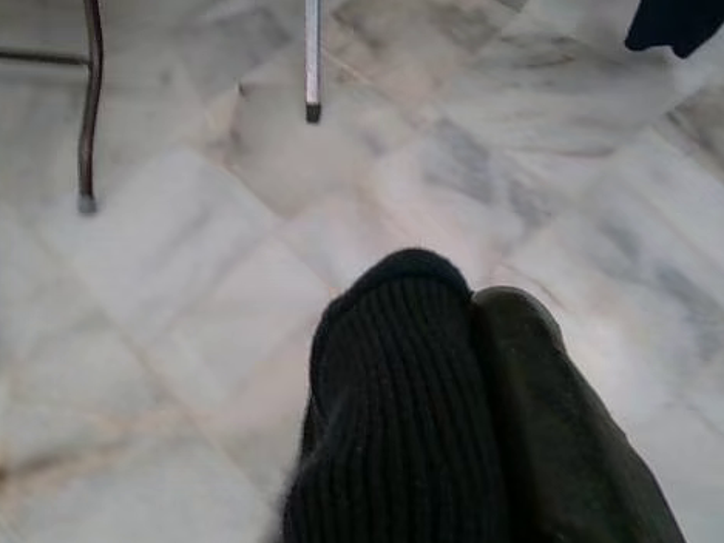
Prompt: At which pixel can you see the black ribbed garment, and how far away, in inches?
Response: (382, 440), 2.5 inches

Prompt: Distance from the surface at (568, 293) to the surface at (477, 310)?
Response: Looks like 31.2 inches.

